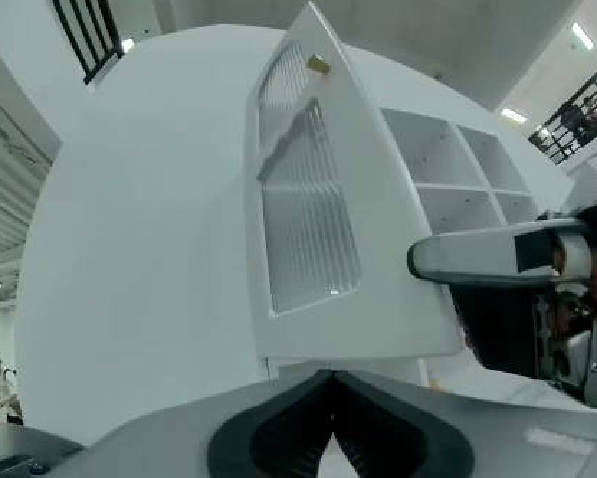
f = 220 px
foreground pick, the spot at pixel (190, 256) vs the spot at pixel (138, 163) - The spot at pixel (190, 256)
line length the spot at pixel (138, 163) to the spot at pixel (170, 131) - 191 mm
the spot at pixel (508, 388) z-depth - 465 mm
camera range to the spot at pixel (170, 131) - 851 mm
